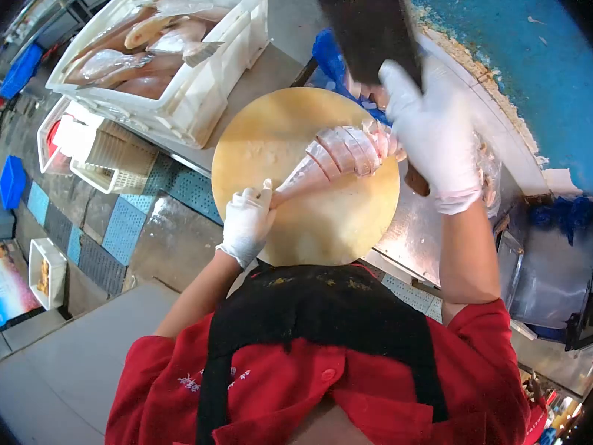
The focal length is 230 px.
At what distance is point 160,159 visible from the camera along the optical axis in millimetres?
1183

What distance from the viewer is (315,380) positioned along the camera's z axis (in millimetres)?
141

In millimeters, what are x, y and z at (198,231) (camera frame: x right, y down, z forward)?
(-583, 54, 1274)

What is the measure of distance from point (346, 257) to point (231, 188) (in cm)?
27.6

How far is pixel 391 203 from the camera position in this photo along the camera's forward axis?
485mm

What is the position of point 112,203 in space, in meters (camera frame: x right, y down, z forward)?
(-1.258, -0.132, 1.180)

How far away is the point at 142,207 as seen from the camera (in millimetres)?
1192

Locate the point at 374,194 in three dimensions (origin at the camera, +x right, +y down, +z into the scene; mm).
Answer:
(171, -62, 479)

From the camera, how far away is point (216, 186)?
437 millimetres

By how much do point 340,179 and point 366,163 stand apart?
0.209 feet

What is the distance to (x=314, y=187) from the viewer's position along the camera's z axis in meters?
0.44

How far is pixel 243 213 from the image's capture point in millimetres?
368

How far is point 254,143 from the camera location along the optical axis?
43.9 centimetres

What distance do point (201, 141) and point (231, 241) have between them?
0.25 metres

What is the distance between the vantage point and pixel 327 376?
0.14 metres

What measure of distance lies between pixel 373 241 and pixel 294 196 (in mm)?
200
